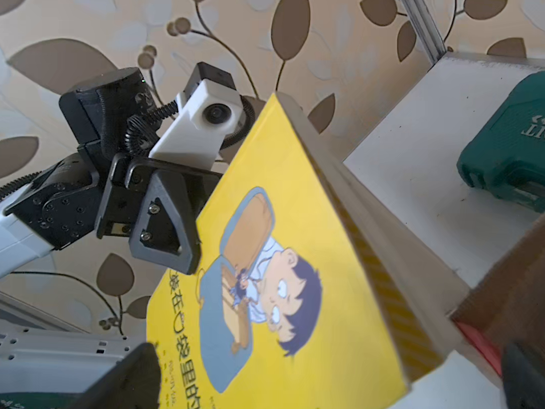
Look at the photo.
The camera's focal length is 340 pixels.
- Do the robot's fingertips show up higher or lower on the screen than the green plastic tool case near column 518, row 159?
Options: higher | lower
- lower
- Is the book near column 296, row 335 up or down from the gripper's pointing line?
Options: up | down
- down
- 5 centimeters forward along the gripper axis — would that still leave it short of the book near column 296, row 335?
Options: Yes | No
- No
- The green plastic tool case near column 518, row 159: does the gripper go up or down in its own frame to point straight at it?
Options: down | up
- down
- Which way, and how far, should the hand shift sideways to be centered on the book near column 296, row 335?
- Left by 1.2 centimeters.
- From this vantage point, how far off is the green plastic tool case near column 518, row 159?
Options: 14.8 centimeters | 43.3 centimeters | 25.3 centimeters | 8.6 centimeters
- 43.3 centimeters
